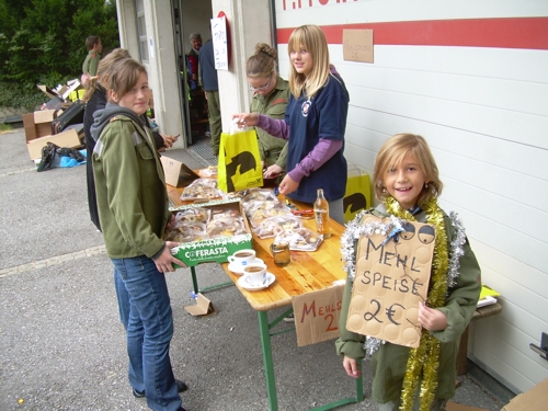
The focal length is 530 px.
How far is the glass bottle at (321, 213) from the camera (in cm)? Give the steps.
Endpoints: (321, 188), (324, 238)
Actual size ~ 28.5 cm
Size in pixels = sqrt((324 - 321)**2 + (238 - 188)**2) = 50 px
Depth = focal length * actual size / size in pixels = 530 * 28.5 / 50 = 302.1 cm
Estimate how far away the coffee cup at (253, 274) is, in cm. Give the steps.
Endpoints: (243, 274), (266, 274)
Actual size ~ 11.0 cm
Size in pixels = 266 - 243 = 23 px
Depth = focal length * actual size / size in pixels = 530 * 11.0 / 23 = 253.5 cm
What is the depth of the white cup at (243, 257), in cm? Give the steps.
Endpoints: (227, 257), (255, 257)
Actual size ~ 14.1 cm
Size in pixels = 255 - 227 = 28 px
Depth = focal length * actual size / size in pixels = 530 * 14.1 / 28 = 266.9 cm
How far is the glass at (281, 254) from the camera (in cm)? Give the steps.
Endpoints: (280, 242), (281, 266)
Actual size ~ 12.6 cm
Size in pixels = sqrt((281 - 280)**2 + (266 - 242)**2) = 24 px
Depth = focal length * actual size / size in pixels = 530 * 12.6 / 24 = 278.2 cm
